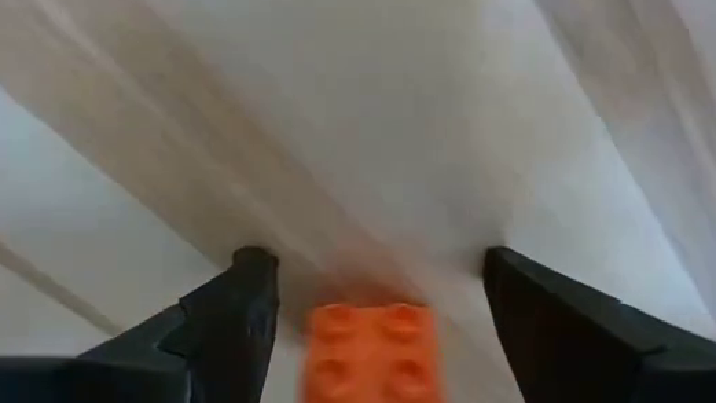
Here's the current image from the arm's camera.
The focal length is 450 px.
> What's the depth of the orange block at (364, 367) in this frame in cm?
9
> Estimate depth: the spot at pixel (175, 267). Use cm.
11
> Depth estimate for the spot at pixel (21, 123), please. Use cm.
9
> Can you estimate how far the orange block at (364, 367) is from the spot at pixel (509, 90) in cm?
6
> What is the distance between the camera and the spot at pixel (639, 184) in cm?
9
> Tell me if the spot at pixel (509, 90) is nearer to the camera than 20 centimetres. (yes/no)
yes
